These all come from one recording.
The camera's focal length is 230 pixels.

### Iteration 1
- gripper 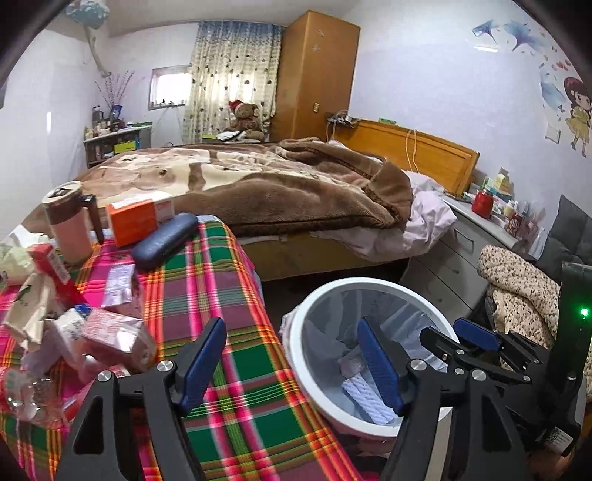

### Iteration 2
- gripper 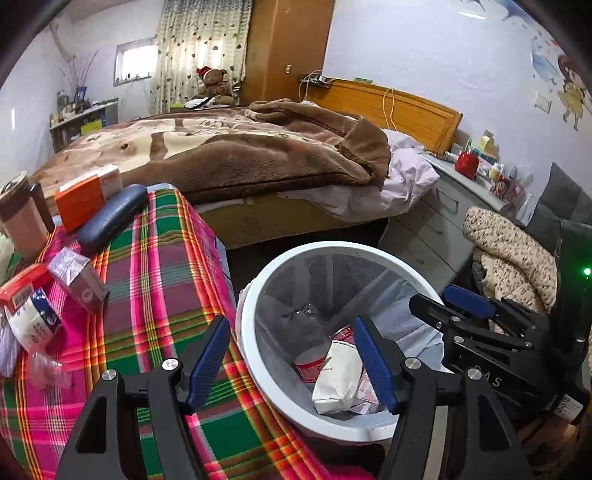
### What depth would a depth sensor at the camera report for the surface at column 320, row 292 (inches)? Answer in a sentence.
The range from the camera to the surface at column 320, row 292 is 13.2 inches.

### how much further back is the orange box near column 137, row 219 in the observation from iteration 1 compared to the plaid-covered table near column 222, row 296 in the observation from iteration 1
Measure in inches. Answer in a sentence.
How much farther the orange box near column 137, row 219 in the observation from iteration 1 is than the plaid-covered table near column 222, row 296 in the observation from iteration 1 from the camera: 1.8 inches.

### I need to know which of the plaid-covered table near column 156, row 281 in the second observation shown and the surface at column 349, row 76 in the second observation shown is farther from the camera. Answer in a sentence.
Looking at the plaid-covered table near column 156, row 281 in the second observation shown and the surface at column 349, row 76 in the second observation shown, the one further back is the surface at column 349, row 76 in the second observation shown.

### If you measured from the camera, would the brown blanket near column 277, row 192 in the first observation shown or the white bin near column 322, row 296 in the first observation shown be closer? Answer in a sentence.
In the depth comparison of the brown blanket near column 277, row 192 in the first observation shown and the white bin near column 322, row 296 in the first observation shown, the closer one is the white bin.

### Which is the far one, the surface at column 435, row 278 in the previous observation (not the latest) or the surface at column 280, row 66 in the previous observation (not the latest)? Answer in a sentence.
Comparing the surface at column 280, row 66 in the previous observation (not the latest) and the surface at column 435, row 278 in the previous observation (not the latest), the more distant object is the surface at column 280, row 66 in the previous observation (not the latest).

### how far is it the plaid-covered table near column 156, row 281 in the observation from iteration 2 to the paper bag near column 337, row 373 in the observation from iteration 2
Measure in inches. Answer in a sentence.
The real-world distance between the plaid-covered table near column 156, row 281 in the observation from iteration 2 and the paper bag near column 337, row 373 in the observation from iteration 2 is approximately 8.7 inches.

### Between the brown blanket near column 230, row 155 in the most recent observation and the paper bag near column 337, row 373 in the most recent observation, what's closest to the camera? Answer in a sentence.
Looking at the brown blanket near column 230, row 155 in the most recent observation and the paper bag near column 337, row 373 in the most recent observation, what sits nearer the lens is the paper bag.

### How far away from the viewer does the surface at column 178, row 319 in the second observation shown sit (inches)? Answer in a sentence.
The camera depth at the surface at column 178, row 319 in the second observation shown is 7.3 inches.

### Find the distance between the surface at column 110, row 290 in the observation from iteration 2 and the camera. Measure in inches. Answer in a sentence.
Seen from the camera, the surface at column 110, row 290 in the observation from iteration 2 lies at a depth of 7.4 inches.

